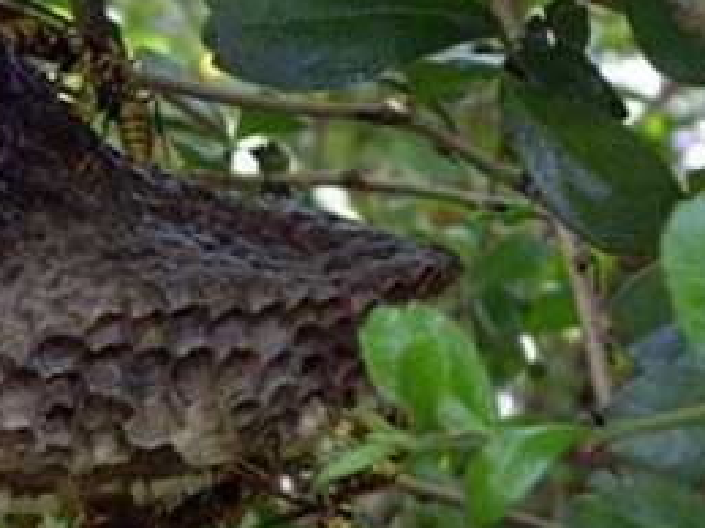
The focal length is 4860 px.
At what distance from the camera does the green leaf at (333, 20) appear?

24.5 inches.

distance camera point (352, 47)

24.5 inches.

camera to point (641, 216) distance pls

23.6 inches.

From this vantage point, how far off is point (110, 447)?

21.5 inches.

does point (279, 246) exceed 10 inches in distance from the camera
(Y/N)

Y.

